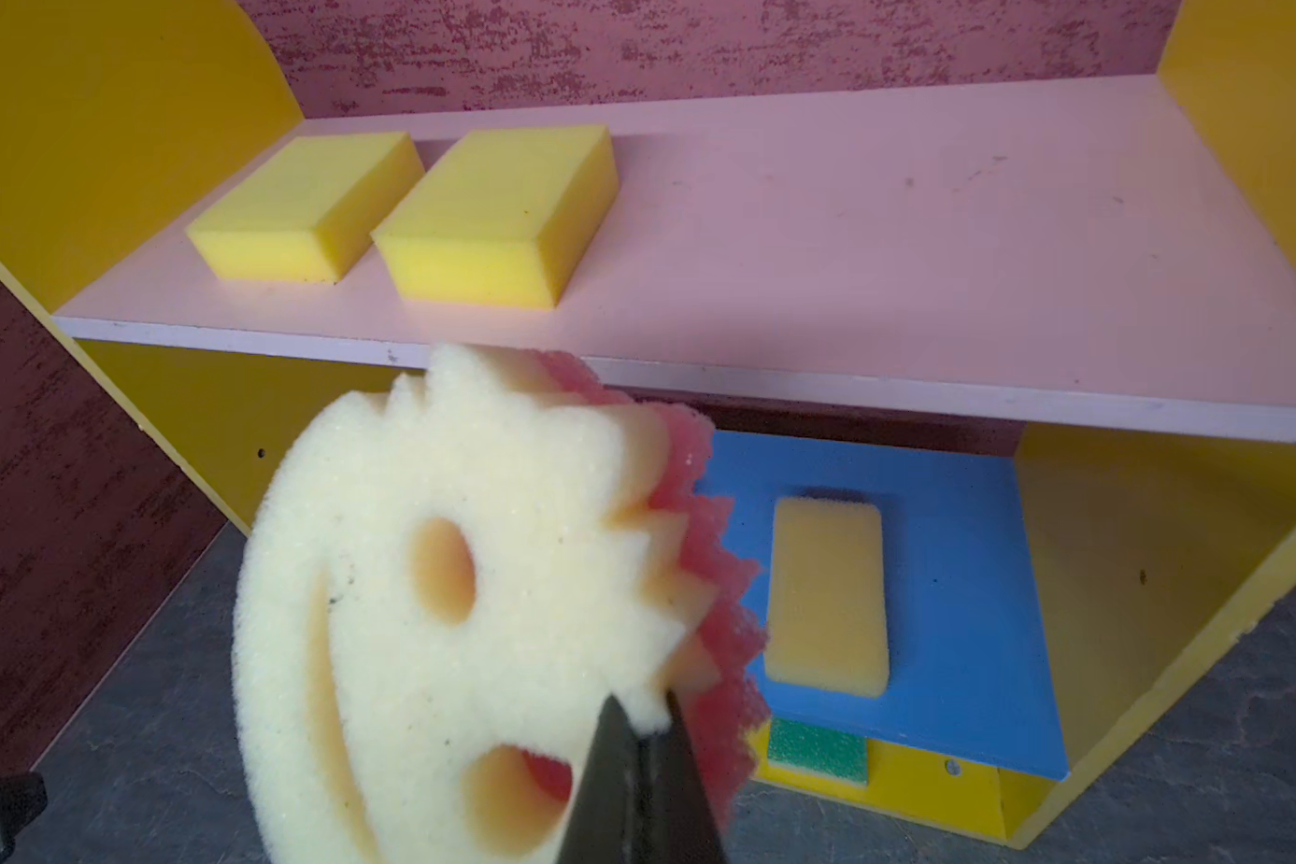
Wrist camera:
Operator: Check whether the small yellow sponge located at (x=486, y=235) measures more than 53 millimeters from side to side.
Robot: yes
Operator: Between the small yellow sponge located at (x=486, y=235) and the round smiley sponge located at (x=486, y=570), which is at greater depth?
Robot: small yellow sponge
